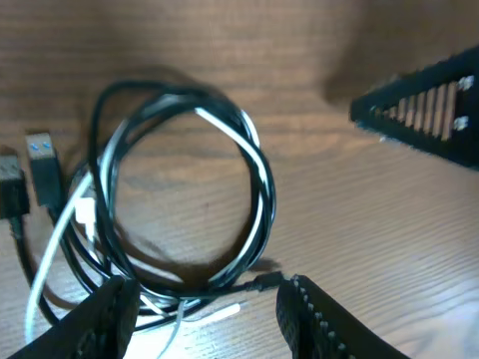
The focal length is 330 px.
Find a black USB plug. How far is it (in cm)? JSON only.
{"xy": [10, 183], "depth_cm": 17.7}
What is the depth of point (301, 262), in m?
0.243
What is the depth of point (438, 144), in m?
0.176
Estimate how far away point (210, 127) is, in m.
0.218
